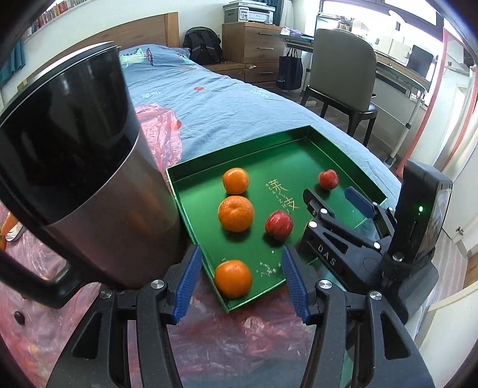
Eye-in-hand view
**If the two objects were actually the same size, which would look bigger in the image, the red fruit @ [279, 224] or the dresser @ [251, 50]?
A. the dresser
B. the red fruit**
B

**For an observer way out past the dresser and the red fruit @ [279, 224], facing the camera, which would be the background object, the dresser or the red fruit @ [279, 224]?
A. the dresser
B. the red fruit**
B

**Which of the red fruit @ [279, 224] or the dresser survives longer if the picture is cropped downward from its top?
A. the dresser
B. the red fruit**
B

